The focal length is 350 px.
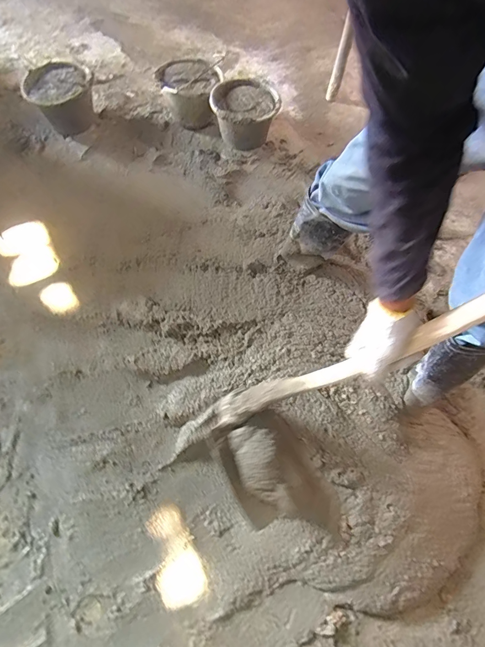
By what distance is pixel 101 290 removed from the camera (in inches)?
42.01

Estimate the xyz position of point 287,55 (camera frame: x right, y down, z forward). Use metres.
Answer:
(0.213, -1.269, 1.669)

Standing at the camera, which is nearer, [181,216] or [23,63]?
[181,216]

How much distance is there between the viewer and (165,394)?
934mm

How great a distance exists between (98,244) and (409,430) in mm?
1044

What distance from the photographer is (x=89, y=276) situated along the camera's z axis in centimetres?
109.4

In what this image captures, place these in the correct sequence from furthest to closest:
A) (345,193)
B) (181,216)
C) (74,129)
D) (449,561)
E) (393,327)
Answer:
(74,129), (181,216), (449,561), (345,193), (393,327)

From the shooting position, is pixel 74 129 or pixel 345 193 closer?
pixel 345 193

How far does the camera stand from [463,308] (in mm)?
468

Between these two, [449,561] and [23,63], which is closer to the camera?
[449,561]

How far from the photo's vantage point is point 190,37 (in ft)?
5.581

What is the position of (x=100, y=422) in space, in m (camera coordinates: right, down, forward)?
(-0.366, 0.255, 0.911)

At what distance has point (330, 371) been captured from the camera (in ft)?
2.011

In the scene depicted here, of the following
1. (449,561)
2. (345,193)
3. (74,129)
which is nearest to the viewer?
(345,193)

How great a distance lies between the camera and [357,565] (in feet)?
2.451

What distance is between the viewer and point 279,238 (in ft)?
3.422

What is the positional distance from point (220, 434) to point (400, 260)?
51.2 centimetres

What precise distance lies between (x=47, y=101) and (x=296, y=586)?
1661mm

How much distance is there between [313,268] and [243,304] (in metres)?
0.235

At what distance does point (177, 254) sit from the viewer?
3.453ft

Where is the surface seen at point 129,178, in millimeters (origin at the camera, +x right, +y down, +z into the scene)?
(-419, -535, 1304)

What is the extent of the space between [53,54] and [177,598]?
2.142 m

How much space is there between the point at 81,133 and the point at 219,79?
0.583 m
